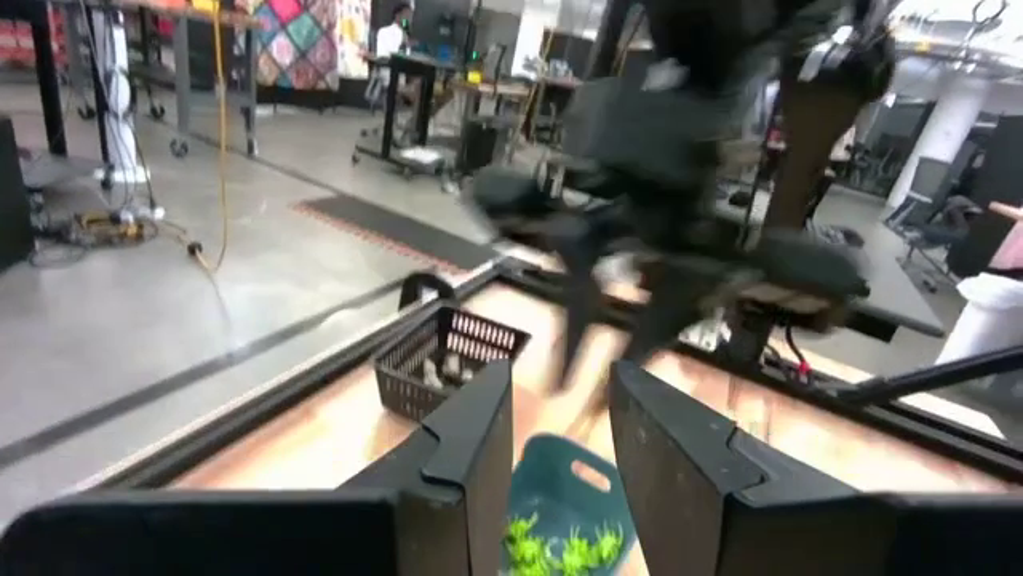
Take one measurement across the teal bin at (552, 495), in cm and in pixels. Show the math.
Real size ≈ 7.0 cm
Edge pixels: (552, 537), (604, 459)
Size in pixels = √((604 − 552)² + (537 − 459)²) = 94 px
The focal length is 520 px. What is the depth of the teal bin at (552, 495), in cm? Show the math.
Depth = focal length × real size ÷ size in pixels = 520 × 7.0 ÷ 94 = 38.7 cm
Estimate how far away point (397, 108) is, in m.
4.565
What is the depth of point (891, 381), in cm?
62.0
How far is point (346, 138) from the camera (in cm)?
513.7
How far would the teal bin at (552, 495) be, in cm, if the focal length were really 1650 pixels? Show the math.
Depth = focal length × real size ÷ size in pixels = 1650 × 7.0 ÷ 94 = 122.9 cm
